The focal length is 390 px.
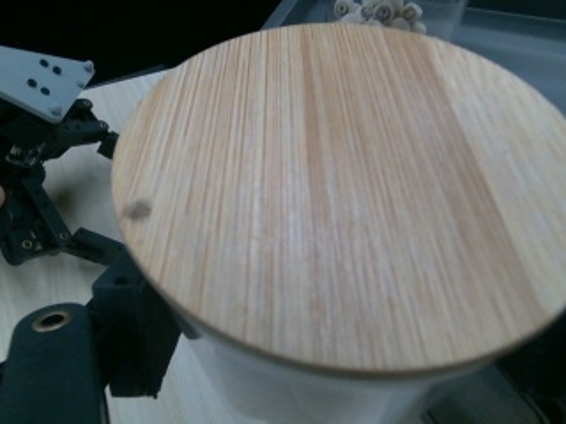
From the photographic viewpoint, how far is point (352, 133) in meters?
0.079

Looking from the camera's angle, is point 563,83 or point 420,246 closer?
point 420,246

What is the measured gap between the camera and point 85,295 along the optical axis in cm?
26.0

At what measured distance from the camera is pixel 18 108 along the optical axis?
0.219 meters

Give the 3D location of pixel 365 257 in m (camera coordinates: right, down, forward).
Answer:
(0.013, 0.007, 0.062)

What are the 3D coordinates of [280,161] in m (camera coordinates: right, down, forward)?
(0.000, -0.010, 0.074)

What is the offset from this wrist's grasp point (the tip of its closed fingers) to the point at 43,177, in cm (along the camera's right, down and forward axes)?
(-16.5, -3.1, 13.6)

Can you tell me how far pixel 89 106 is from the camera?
0.305 m

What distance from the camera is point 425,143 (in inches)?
3.03

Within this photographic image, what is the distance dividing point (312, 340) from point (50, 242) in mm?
233

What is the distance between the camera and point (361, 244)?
6.3 centimetres

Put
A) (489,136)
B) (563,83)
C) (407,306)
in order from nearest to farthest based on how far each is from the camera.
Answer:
(407,306) → (489,136) → (563,83)

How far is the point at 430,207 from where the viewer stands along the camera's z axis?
68 mm

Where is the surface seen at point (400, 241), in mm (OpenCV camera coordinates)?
(20, 5, 64)

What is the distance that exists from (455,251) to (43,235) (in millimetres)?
244

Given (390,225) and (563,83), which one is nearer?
(390,225)

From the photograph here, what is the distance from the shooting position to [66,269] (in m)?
0.273

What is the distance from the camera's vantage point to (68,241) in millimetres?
240

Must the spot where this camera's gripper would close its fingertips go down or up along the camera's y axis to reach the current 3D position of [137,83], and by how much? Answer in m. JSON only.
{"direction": "up", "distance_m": 0.151}

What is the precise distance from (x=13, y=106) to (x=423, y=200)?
24.0 cm

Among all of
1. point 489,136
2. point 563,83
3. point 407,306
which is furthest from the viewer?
point 563,83

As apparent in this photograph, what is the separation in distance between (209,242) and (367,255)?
26mm

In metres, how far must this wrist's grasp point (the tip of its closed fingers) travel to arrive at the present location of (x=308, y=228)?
0.048

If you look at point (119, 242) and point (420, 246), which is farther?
point (119, 242)

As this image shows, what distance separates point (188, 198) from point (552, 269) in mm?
61

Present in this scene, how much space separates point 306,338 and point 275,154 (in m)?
0.037

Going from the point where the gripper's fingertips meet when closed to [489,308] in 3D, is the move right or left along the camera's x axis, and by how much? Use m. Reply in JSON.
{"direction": "right", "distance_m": 0.021}
